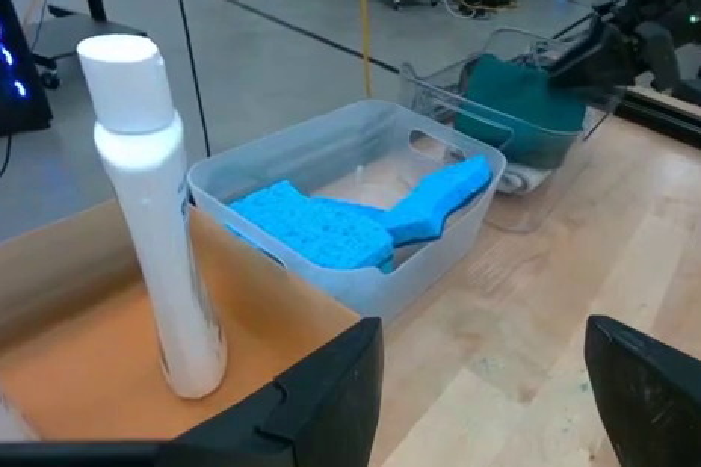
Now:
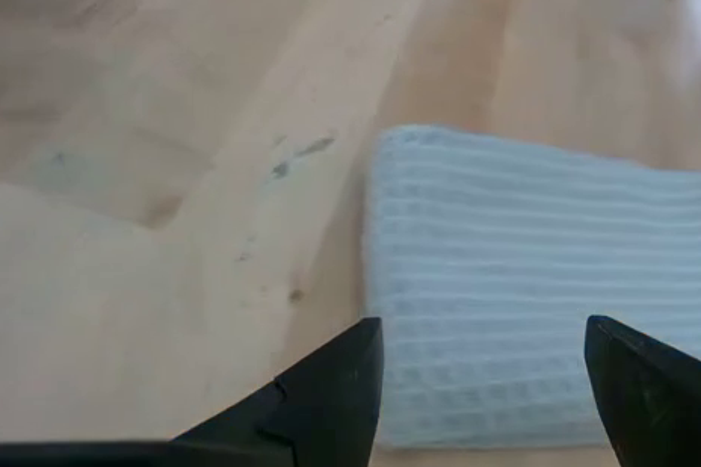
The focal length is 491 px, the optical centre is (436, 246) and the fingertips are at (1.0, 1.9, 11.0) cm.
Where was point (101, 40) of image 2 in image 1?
[499, 304]
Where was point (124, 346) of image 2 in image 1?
[512, 462]
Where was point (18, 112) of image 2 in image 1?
[467, 336]
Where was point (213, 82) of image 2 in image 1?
[549, 332]
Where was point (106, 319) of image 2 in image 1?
[504, 446]
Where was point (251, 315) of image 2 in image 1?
[569, 462]
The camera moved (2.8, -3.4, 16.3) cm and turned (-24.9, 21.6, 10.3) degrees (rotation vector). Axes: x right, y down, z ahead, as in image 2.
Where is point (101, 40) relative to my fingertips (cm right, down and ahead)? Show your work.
In image 1: (499, 304)
Lens distortion: small
Corrected for the turn = (499, 304) rotated by (24.9, -21.6, -10.3) degrees = (297, 87)
Disparity in x = 297 - 101 = 196 px
Pixels from centre = 297 - 436 = -139 px
Depth = (focal length * move right - pixels from centre * move ahead) / disparity = (491 * 2.8 - (-139) * 16.3) / 196 = (1374.8 - (-2265.7)) / 196 = 3640.5 / 196 = 18.6 cm
Right of the camera = (x - centre x) * depth / focal length = (101 - 436) * 18.6 / 491 = -12.7 cm
Down from the camera = (y - centre y) * depth / focal length = (40 - 246) * 18.6 / 491 = -7.8 cm
Offset = (right, down, depth) - fingertips = (-12.7, -7.8, 18.6) - (1.0, 1.9, 11.0) = (-13.7, -9.7, 7.6) cm
If I closed now, would that point be between the fingertips? no
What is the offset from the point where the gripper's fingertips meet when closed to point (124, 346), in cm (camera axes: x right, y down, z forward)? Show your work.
In image 1: (512, 462)
Lens distortion: small
Corrected for the turn = (512, 462) rotated by (24.9, -21.6, -10.3) degrees = (340, 236)
Disparity in x = 340 - 124 = 216 px
Pixels from centre = 340 - 436 = -96 px
Depth = (focal length * move right - pixels from centre * move ahead) / disparity = (491 * 2.8 - (-96) * 16.3) / 216 = (1374.8 - (-1564.8)) / 216 = 2939.6 / 216 = 13.6 cm
Right of the camera = (x - centre x) * depth / focal length = (124 - 436) * 13.6 / 491 = -8.6 cm
Down from the camera = (y - centre y) * depth / focal length = (346 - 246) * 13.6 / 491 = 2.8 cm
Offset = (right, down, depth) - fingertips = (-8.6, 2.8, 13.6) - (1.0, 1.9, 11.0) = (-9.6, 0.9, 2.6) cm
If I closed now, would that point be between the fingertips? no
